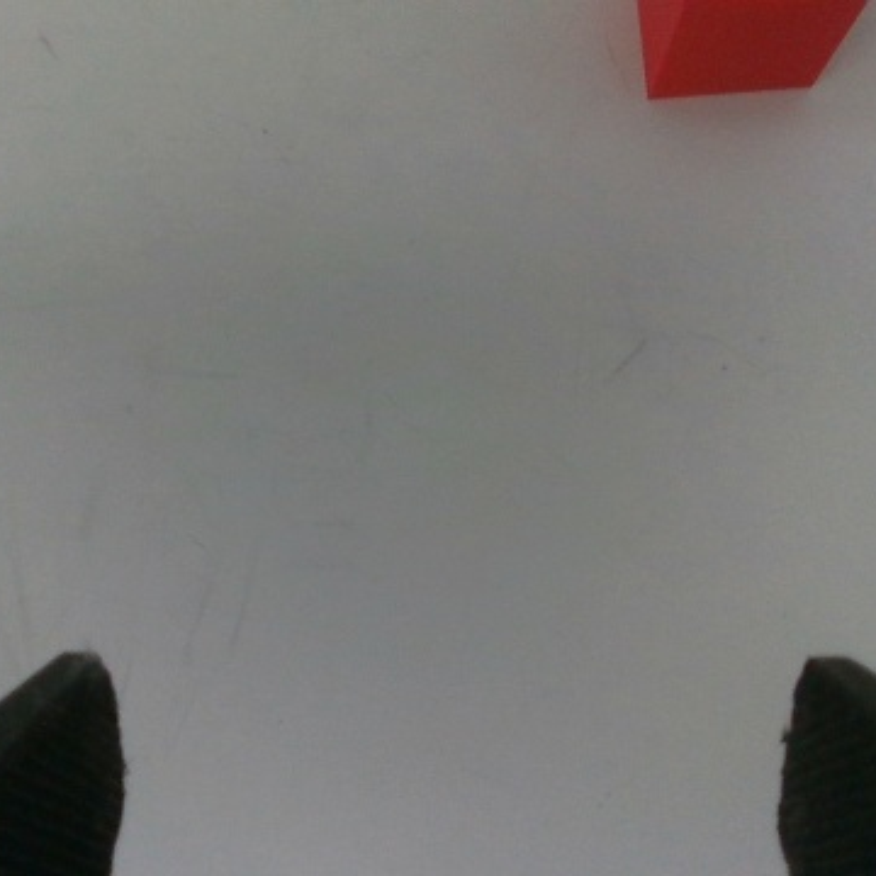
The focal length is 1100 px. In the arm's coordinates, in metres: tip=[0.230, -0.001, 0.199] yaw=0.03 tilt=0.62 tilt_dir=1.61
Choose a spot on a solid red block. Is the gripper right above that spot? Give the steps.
Solid red block: pixel (723, 45)
Where the gripper would land: (425, 744)
Error right in the image: about 0.083 m
Error up in the image: about 0.184 m
Image right, in the arm's axes = (cos(yaw), sin(yaw)) = (cos(0.03), sin(0.03)) = (1.000, 0.030)
Image up, in the arm's axes = (-sin(yaw), cos(yaw)) = (-0.030, 1.000)
Move = error right * image right + error up * image up = 0.083 * (1.000, 0.030) + 0.184 * (-0.030, 1.000) = (0.077, 0.186) m
Target = tip + move = (0.230, -0.001) + (0.077, 0.186) = (0.307, 0.185) m
Length of the move = sqrt(0.077^2 + 0.186^2) = 0.201 m
Lined up (within 0.02 m)? 0.201 >= 0.02, so no
